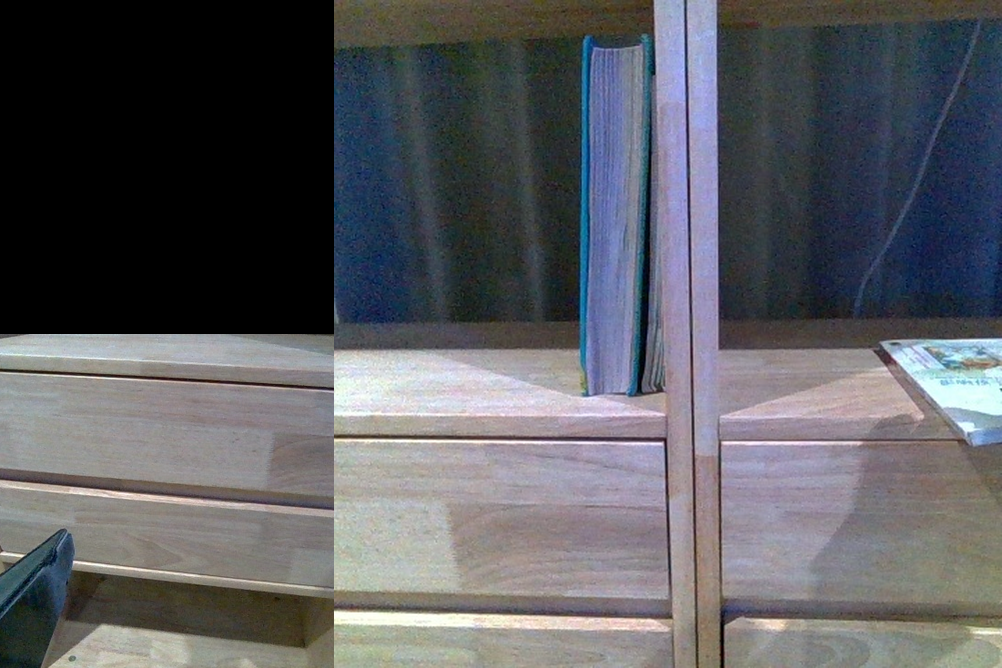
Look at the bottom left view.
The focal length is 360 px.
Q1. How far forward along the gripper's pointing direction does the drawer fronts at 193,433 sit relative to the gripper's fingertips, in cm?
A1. About 29.4 cm

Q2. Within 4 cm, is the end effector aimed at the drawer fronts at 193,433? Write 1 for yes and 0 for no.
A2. 0

